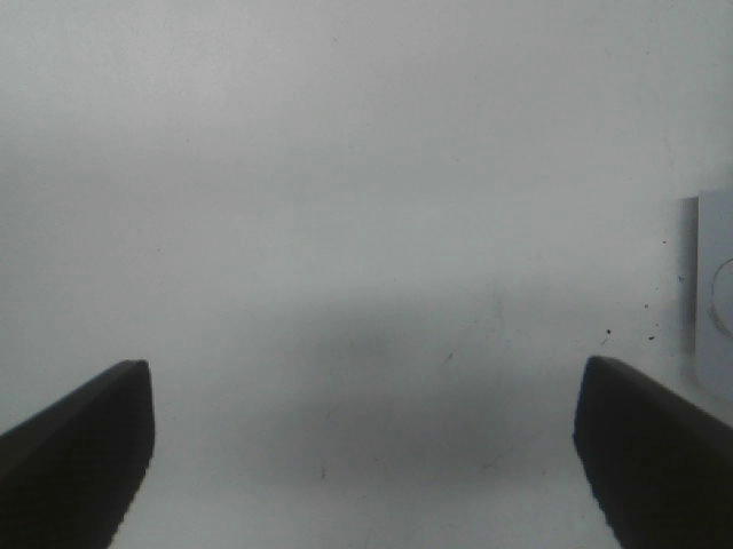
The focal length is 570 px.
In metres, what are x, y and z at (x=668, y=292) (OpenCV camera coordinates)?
(0.151, 0.019, 0.288)

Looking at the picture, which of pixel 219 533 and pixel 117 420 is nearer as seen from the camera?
pixel 117 420

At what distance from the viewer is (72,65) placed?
0.788 ft

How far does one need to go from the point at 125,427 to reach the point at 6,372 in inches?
7.25

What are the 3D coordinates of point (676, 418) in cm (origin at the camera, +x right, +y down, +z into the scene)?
(4.9, 2.6, 9.2)

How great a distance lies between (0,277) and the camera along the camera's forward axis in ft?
0.808

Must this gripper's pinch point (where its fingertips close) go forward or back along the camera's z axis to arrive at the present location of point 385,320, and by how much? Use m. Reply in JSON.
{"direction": "forward", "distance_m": 0.150}

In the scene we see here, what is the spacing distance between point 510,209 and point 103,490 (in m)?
0.217

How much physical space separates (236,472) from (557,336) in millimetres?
167

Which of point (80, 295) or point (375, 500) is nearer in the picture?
point (80, 295)

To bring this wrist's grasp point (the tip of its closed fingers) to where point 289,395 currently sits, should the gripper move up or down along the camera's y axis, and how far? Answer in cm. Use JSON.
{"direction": "down", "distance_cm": 3.5}

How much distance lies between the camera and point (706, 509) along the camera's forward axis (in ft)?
0.268

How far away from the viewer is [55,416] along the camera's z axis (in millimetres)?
91

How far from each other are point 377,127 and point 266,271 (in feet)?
0.271

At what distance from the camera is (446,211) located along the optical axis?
10.57 inches

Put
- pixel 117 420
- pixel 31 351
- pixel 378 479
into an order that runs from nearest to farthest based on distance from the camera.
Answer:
pixel 117 420, pixel 31 351, pixel 378 479

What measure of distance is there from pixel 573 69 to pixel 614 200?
6.6cm

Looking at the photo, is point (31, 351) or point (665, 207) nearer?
point (31, 351)

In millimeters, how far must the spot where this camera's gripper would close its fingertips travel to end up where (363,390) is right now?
155

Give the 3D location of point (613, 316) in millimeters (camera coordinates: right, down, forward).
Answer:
(122, 31, 286)

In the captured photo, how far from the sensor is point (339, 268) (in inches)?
10.41

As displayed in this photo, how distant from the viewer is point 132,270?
0.828ft

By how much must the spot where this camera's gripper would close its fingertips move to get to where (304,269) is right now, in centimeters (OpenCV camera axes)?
(-2.9, -2.4, 14.2)

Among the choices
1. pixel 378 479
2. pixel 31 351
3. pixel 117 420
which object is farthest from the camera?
pixel 378 479

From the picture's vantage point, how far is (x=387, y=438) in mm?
276

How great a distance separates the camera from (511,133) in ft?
0.882

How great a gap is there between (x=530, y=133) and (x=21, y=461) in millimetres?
244
